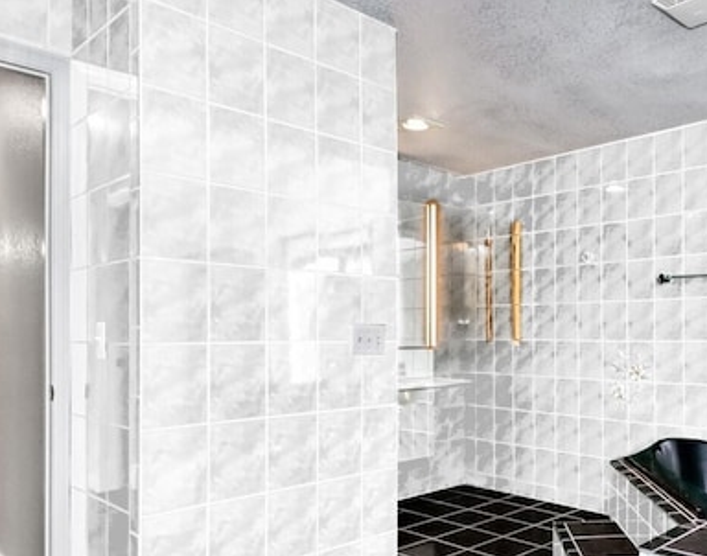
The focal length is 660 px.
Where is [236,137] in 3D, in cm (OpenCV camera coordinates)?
(-36, -44, 219)

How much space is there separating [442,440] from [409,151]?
2014mm

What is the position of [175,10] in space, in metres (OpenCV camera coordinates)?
(-0.51, -0.78, 2.10)

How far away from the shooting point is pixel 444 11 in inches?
97.3

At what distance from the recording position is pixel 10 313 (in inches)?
124

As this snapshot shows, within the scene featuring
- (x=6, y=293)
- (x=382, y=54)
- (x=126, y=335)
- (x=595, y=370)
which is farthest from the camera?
(x=595, y=370)

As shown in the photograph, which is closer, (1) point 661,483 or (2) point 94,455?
(2) point 94,455

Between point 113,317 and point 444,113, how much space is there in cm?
214

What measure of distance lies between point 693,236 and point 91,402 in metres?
3.13

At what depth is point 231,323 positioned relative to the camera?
2.13 metres

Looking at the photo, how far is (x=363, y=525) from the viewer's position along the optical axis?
7.88 ft

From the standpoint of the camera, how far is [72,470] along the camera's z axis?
89.7 inches

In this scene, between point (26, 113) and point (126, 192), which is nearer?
point (126, 192)

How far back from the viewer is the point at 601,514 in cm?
378

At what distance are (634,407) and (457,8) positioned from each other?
252cm

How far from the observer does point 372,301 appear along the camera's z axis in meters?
2.53

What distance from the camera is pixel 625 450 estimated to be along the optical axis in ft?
12.3

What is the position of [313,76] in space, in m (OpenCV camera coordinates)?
(-0.13, -0.70, 2.42)

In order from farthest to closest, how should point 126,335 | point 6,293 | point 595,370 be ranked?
point 595,370 > point 6,293 > point 126,335

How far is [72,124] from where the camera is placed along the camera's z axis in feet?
7.89

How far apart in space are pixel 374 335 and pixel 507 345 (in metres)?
2.28

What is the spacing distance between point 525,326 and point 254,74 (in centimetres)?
280
